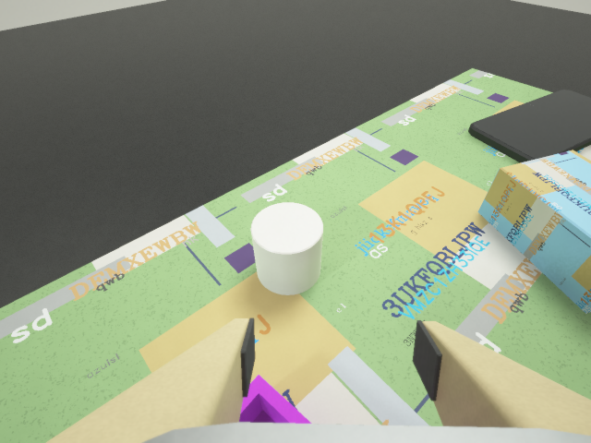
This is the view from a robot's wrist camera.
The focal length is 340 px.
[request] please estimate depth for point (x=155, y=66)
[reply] 255.0 centimetres
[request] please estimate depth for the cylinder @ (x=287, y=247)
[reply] 16.4 centimetres
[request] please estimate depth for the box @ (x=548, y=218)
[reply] 18.3 centimetres
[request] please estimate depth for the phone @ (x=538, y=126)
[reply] 29.3 centimetres
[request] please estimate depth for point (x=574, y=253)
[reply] 17.4 centimetres
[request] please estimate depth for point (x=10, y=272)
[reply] 120.8 centimetres
